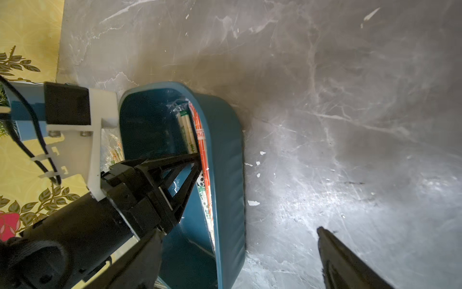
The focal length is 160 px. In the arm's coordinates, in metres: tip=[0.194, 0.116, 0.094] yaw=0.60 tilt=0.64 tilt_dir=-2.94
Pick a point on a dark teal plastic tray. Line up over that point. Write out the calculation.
Dark teal plastic tray: pixel (191, 268)
Where the gripper would land: (285, 180)
Gap right in the picture ≈ -0.123 m
Gap up in the picture ≈ -0.159 m
Picture right, in the arm's axes = (cos(yaw), sin(yaw)) = (cos(0.60), sin(0.60)) = (0.825, 0.565)
Picture up, in the arm's axes = (-sin(yaw), cos(yaw)) = (-0.565, 0.825)
Move = gap right × picture right + gap up × picture up = -0.123 × (0.825, 0.565) + (-0.159) × (-0.565, 0.825) = (-0.012, -0.201) m
Goal = tip + move = (0.194, 0.116) + (-0.012, -0.201) = (0.182, -0.085) m
Distance to move = √((-0.012)² + (-0.201)²) = 0.201 m
Lined up already (within 0.02 m)? 0.201 ≥ 0.02, so no
